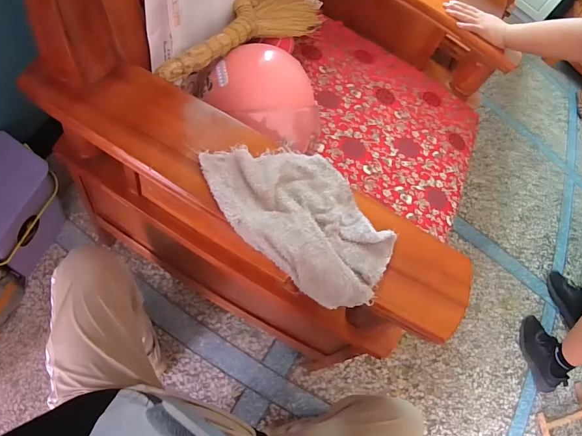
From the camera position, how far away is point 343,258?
0.435 m

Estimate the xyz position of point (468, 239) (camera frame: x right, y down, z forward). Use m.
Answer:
(0.602, 0.069, 1.262)

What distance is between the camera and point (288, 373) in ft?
3.096

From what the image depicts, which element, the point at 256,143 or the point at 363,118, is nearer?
the point at 256,143

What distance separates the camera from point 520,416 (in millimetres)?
971

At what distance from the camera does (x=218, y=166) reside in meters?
0.462

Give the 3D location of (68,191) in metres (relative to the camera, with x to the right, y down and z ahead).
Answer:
(-0.649, -0.084, 1.029)

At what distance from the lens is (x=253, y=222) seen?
41.8cm

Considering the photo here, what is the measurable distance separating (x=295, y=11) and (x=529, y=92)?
5.128 ft

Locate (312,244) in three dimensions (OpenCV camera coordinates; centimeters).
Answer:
(2.3, 2.9, 42.5)

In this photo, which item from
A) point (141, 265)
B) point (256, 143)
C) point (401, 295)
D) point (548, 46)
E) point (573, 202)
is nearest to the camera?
point (401, 295)

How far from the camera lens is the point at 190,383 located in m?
0.885

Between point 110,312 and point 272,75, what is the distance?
0.448m

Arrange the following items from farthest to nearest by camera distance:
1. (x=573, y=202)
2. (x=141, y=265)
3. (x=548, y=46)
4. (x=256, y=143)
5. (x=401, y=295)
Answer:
(x=573, y=202), (x=141, y=265), (x=548, y=46), (x=256, y=143), (x=401, y=295)

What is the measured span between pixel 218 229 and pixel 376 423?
0.380m

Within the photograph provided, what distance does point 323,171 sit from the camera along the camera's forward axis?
19.21 inches

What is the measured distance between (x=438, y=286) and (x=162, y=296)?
2.362 ft

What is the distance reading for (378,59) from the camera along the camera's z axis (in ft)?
2.942

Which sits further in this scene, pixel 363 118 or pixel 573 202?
pixel 573 202

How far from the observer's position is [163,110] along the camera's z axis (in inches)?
18.33

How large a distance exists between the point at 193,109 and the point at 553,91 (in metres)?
2.114

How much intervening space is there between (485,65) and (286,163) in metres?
0.648
